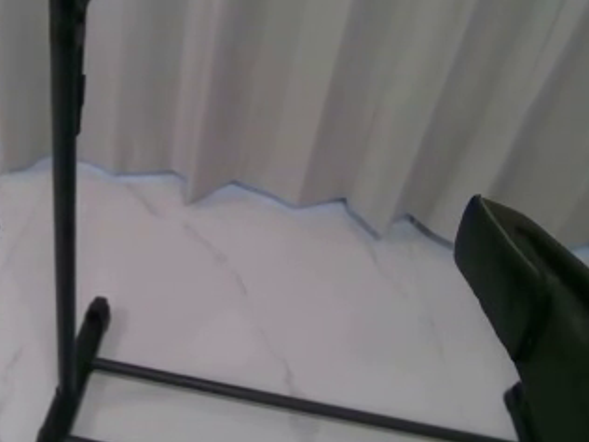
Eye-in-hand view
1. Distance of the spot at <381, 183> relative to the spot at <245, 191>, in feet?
~1.0 feet
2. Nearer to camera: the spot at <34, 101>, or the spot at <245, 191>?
Looks like the spot at <34, 101>.
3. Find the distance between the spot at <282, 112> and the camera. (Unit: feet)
Maybe 4.2 feet.
